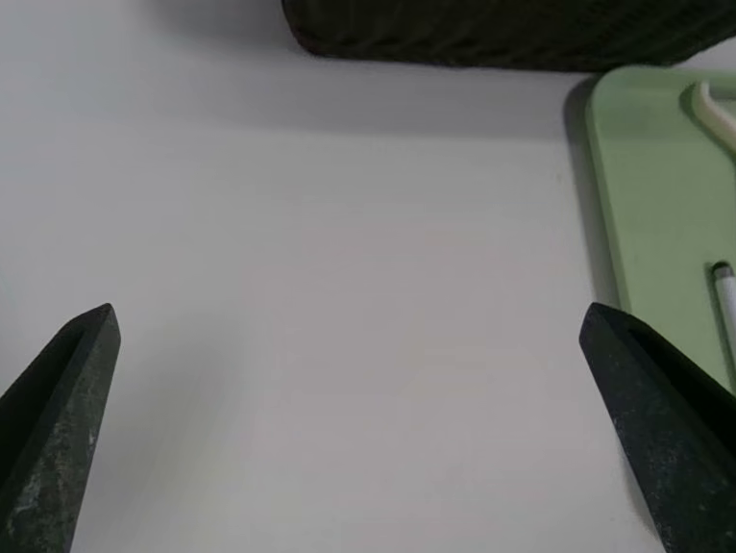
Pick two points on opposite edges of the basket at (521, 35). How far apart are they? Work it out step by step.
Physical span ≈ 22.8 cm
Edges: (294, 36), (733, 36)
Apparent span = 733 − 294 = 439 px
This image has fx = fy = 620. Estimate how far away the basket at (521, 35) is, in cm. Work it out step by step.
Depth = focal length × physical span ÷ apparent span = 620 × 22.8 ÷ 439 = 32.2 cm
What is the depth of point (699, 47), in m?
0.33
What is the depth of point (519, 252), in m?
0.32
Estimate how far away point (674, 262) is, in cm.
32.2
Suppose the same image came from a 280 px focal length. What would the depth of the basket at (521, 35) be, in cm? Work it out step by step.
Depth = focal length × physical span ÷ apparent span = 280 × 22.8 ÷ 439 = 14.5 cm
